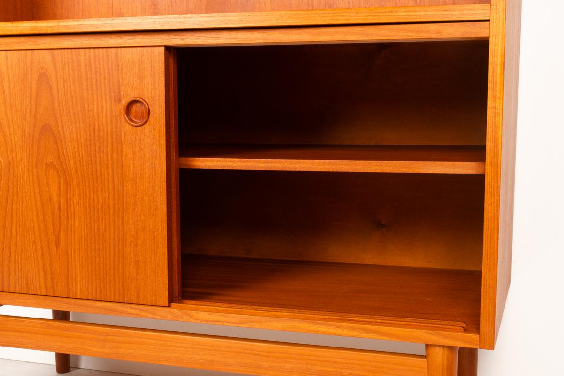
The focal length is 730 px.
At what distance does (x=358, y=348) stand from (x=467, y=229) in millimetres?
312

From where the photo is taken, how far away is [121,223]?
1.05 m

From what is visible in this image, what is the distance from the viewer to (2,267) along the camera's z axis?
3.69 feet

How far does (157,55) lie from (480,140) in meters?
0.59

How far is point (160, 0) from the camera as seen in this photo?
1.40 m

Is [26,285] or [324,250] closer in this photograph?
[26,285]

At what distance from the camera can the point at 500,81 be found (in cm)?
89

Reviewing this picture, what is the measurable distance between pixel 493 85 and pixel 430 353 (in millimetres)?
357

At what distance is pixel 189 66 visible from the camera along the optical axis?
1433mm

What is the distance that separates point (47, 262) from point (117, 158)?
208mm

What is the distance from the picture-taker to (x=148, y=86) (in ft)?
3.32

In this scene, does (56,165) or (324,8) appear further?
(324,8)

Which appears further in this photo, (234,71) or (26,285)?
(234,71)

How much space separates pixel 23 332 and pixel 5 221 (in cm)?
19

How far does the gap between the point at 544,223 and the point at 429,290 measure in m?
0.31

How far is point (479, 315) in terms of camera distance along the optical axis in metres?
1.01

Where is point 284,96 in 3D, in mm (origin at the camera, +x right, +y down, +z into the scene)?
(4, -174, 1385)

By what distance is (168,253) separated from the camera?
1041 millimetres

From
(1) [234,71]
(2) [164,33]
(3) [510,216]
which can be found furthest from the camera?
(1) [234,71]

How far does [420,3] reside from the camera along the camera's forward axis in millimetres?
1264

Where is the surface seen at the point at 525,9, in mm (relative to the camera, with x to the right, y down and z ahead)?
(426, -313, 1304)

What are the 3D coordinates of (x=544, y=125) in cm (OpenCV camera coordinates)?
(46, -11, 131)

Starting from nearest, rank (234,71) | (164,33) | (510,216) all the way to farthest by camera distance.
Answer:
(164,33) → (510,216) → (234,71)
